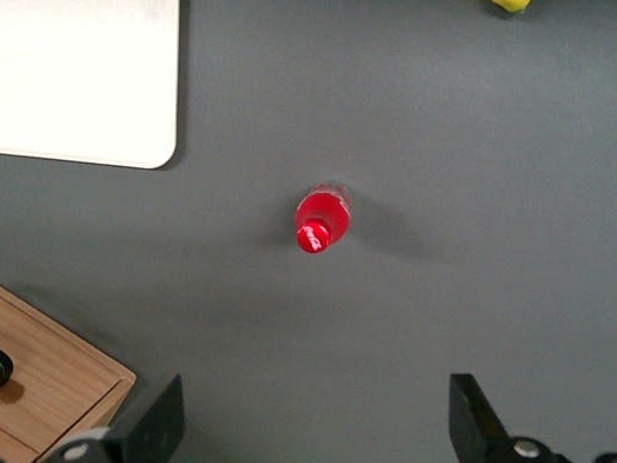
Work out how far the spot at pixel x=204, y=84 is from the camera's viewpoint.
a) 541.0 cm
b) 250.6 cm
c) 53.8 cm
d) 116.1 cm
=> c) 53.8 cm
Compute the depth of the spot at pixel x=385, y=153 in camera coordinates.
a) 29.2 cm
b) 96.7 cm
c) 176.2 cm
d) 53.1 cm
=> d) 53.1 cm
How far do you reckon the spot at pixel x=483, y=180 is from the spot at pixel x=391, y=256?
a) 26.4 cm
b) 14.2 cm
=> b) 14.2 cm
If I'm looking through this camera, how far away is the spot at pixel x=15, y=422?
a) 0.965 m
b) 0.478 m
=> b) 0.478 m
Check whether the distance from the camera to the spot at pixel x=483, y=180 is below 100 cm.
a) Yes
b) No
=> a) Yes
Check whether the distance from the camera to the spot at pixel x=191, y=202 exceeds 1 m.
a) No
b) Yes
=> a) No
